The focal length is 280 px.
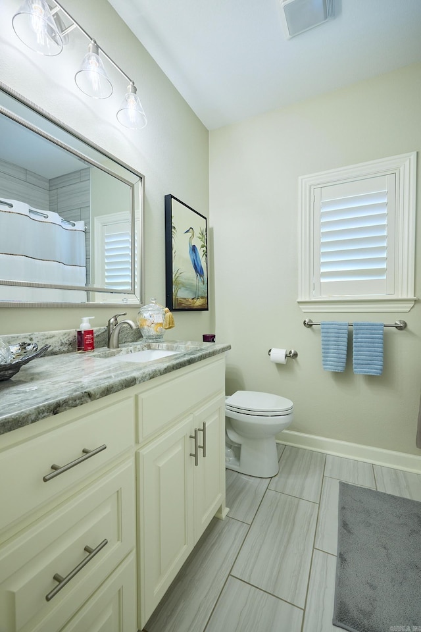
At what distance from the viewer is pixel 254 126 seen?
7.50 ft

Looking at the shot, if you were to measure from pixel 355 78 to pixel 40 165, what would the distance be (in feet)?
6.87

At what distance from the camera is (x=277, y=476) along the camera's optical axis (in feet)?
5.97

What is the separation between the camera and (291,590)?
3.58ft

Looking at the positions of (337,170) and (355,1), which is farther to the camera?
(337,170)

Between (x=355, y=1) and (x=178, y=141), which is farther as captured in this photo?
(x=178, y=141)

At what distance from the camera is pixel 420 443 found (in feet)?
5.74

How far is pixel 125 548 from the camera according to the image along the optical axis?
2.58 feet

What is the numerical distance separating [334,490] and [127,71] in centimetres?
267

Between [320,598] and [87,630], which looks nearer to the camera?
[87,630]

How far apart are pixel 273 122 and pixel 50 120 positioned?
1731mm

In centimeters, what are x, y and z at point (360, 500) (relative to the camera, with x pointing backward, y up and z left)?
(-158, -103, -84)

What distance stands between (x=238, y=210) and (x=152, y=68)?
108 centimetres

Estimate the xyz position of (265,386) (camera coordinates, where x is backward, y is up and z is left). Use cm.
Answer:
(-230, -58, -45)

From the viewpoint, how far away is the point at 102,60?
1.42 meters

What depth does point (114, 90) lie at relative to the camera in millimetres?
1457

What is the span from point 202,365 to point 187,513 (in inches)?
22.2

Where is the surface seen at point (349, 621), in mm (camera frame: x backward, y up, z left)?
(-979, -1056, -482)

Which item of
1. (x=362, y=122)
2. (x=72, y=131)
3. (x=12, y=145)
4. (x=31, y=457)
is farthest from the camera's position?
(x=362, y=122)

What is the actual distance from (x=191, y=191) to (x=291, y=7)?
1.12 m

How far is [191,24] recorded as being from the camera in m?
1.55

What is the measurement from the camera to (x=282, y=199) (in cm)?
220

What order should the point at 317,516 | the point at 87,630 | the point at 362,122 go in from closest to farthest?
the point at 87,630, the point at 317,516, the point at 362,122
